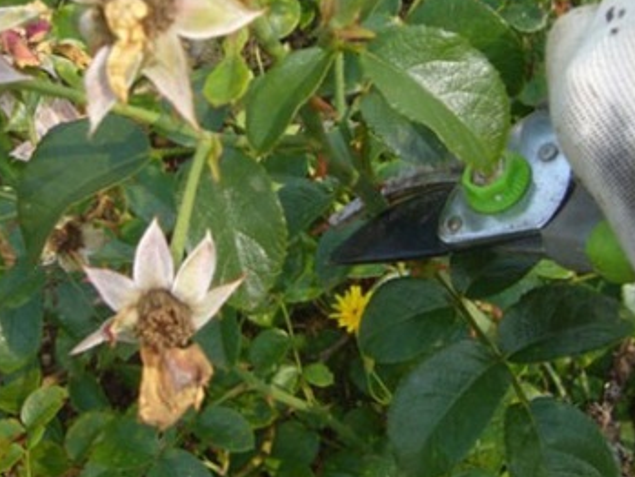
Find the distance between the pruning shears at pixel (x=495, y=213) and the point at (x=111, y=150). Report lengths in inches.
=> 4.8 inches
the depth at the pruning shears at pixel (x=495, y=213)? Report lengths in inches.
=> 24.2 inches
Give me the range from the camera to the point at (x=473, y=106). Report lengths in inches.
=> 23.2 inches
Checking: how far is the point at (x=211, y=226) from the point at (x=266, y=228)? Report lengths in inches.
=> 0.7 inches
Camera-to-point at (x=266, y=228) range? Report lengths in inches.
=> 23.7 inches
